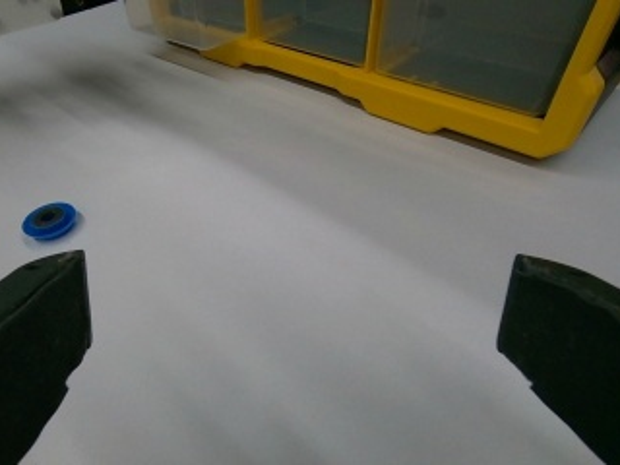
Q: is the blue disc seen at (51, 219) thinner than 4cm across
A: yes
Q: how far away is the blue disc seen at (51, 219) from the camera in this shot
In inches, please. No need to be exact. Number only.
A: 9
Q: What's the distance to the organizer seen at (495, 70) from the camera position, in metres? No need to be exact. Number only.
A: 0.25
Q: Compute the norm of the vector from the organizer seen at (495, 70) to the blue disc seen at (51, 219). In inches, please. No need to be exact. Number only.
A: 11
